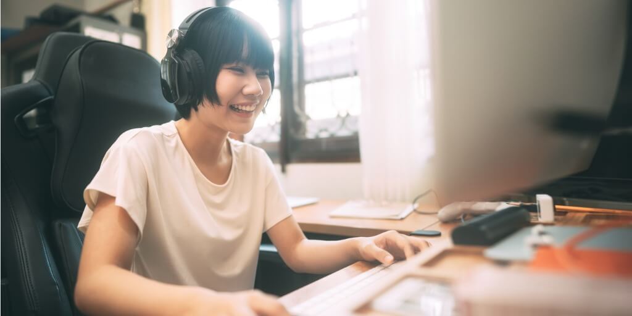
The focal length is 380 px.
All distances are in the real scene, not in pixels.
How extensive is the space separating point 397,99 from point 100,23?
84.1 inches

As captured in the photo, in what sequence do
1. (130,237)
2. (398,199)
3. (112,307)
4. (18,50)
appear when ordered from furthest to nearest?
1. (18,50)
2. (398,199)
3. (130,237)
4. (112,307)

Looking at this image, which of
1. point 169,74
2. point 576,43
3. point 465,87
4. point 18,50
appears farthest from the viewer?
point 18,50

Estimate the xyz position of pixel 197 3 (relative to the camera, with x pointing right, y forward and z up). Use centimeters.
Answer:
(-72, 228, 93)

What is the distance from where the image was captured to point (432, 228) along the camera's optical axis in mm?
916

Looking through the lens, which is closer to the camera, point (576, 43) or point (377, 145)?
point (576, 43)

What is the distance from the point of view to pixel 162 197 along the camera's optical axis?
75 cm

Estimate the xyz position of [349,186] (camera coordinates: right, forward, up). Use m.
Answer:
(0.15, 1.69, -0.13)

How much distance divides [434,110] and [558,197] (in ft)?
2.13

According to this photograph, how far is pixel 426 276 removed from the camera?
294 mm

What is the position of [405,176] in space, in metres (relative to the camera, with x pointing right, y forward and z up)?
(0.35, 1.46, -0.07)

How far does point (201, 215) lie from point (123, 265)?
0.22 meters

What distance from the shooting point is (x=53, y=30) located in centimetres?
262

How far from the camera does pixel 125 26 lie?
257cm

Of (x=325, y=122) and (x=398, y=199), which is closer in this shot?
(x=398, y=199)

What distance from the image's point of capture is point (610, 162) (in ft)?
1.72

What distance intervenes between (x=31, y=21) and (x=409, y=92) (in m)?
2.69

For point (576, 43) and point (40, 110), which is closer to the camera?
point (576, 43)

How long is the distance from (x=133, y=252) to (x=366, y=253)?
0.39 m

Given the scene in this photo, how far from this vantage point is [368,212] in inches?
46.9

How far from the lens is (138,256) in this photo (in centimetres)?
76

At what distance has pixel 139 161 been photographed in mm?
696

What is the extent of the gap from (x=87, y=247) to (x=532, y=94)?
0.61m
